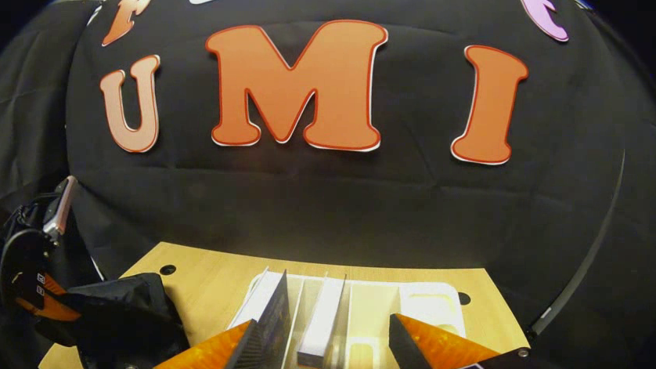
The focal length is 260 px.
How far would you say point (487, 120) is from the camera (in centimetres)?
41.8

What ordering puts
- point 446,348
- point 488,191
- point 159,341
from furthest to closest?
point 488,191 > point 159,341 > point 446,348

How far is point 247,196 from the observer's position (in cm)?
56.9

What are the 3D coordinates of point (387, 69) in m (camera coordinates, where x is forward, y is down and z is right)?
(0.400, -0.239, 0.110)

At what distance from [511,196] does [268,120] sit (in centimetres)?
59.5

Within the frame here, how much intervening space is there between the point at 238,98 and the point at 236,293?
511mm

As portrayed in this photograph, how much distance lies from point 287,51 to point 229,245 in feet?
1.94

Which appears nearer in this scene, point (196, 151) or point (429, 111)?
point (429, 111)

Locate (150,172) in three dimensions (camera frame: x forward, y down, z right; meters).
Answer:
(0.554, -0.052, -0.477)

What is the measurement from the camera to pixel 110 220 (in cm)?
57.6

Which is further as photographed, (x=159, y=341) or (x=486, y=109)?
(x=486, y=109)

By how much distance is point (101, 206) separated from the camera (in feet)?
1.91

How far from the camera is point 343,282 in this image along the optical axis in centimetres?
31.3

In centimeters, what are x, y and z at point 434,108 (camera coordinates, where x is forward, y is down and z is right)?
(42.7, -16.8, 20.3)

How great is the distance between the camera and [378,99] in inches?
16.96

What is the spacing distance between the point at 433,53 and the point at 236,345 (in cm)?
52.4

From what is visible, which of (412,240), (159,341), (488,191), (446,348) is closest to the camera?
(446,348)

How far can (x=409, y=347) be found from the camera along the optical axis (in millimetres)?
95

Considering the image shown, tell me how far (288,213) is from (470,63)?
55.5cm

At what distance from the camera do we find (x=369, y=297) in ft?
1.22

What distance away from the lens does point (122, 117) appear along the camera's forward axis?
0.48 meters

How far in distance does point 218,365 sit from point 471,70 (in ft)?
1.85

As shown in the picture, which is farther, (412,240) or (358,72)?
(412,240)
